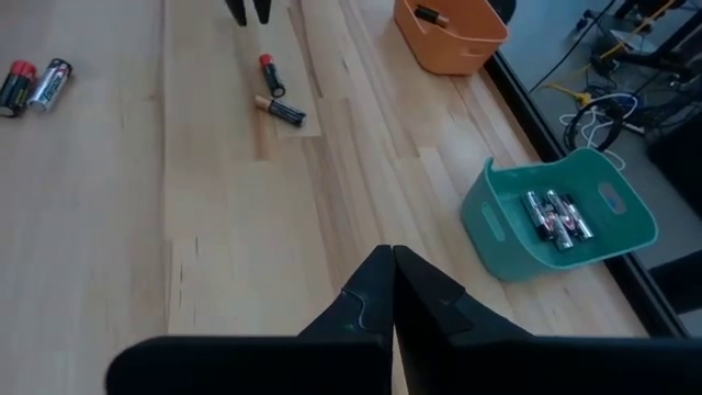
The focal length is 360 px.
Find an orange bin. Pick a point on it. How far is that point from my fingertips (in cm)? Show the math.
Where the fingertips would meet: pixel (387, 260), depth: about 10.9 cm
Orange bin: pixel (452, 49), depth: about 40.3 cm
Forward = object depth - fingertip depth = 40.3 - 10.9 = 29.4 cm
Right of the fingertips: about 10.2 cm
Down from the fingertips: about -18.9 cm
Total distance = sqrt(forward^2 + right^2 + down^2) = sqrt(29.4^2 + 10.2^2 + (-18.9)^2) = 36.4 cm
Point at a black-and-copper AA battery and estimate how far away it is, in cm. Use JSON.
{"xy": [20, 78], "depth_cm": 27.0}
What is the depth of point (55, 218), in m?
0.24
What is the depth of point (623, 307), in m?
0.32
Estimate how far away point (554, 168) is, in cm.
35.1
